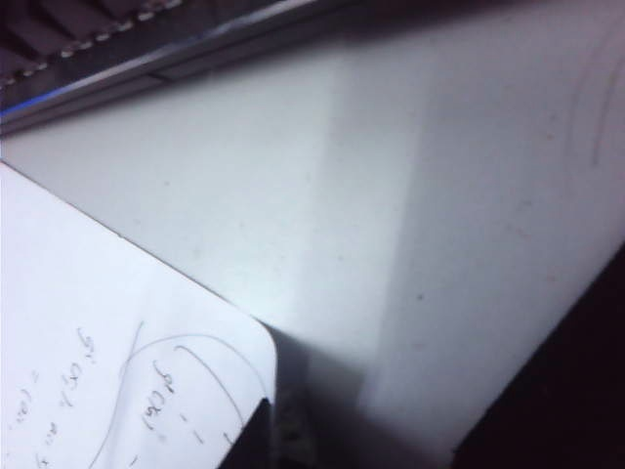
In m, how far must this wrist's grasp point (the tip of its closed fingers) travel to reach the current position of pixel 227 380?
0.015

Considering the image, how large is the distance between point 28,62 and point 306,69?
8.3 cm

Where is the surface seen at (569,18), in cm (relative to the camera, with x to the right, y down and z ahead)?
(4.0, -3.4, 7.0)

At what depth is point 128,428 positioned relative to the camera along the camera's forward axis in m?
0.123

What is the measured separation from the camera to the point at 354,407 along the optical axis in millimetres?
86

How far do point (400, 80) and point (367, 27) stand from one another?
1.5 cm

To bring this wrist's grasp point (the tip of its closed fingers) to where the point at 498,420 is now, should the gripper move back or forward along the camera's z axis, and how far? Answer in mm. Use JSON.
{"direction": "back", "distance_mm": 24}

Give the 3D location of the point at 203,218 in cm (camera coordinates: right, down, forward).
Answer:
(-2.9, -0.4, 11.3)

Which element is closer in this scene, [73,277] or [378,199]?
[378,199]

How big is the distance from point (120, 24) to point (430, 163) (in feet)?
0.266

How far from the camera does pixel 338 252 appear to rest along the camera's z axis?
0.297ft

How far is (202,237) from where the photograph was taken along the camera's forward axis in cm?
11.3

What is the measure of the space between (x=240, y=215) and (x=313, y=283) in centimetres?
2.7

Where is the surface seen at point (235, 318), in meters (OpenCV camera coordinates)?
(-0.019, 0.020, 0.104)

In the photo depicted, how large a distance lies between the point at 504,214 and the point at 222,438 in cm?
7.9

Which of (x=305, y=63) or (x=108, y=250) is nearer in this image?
(x=305, y=63)

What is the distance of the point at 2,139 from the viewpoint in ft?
0.600

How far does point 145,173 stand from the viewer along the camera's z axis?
128 mm

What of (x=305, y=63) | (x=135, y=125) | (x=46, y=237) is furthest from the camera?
(x=46, y=237)

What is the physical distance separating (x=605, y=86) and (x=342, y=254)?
52 mm

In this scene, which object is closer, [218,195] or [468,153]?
[468,153]

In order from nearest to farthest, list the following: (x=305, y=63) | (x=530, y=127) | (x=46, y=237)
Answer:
(x=530, y=127)
(x=305, y=63)
(x=46, y=237)

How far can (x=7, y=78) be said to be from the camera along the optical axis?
13.8cm

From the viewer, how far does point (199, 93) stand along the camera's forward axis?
118 mm

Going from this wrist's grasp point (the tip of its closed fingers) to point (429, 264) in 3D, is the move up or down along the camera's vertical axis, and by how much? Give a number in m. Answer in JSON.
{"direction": "up", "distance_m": 0.032}

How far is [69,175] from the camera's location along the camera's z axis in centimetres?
15.1

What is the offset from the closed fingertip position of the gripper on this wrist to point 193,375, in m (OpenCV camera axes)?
(-0.022, -0.002, 0.015)
